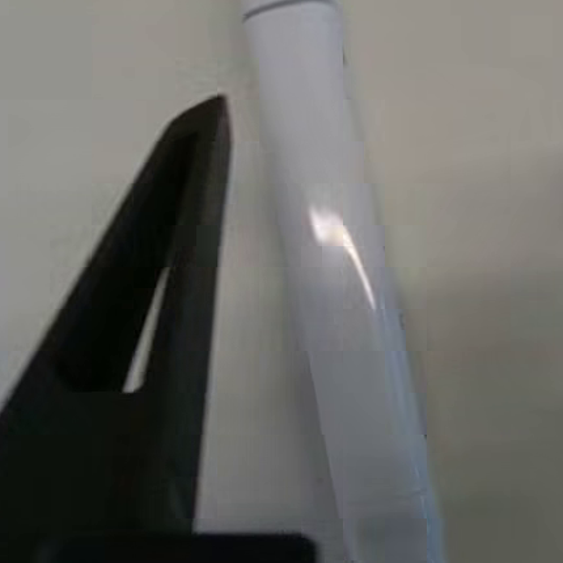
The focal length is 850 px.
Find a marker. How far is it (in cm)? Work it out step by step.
Location: (339, 284)
Edge pixels: (280, 224), (375, 205)
Apparent size = √((375 - 280)² + (224 - 205)²) = 97 px
True size ≈ 1.7 cm
Distance = focal length × true size / apparent size = 850 × 1.7 / 97 = 14.9 cm
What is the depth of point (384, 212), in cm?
15.4
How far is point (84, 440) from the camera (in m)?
0.08
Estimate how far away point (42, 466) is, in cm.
7.6
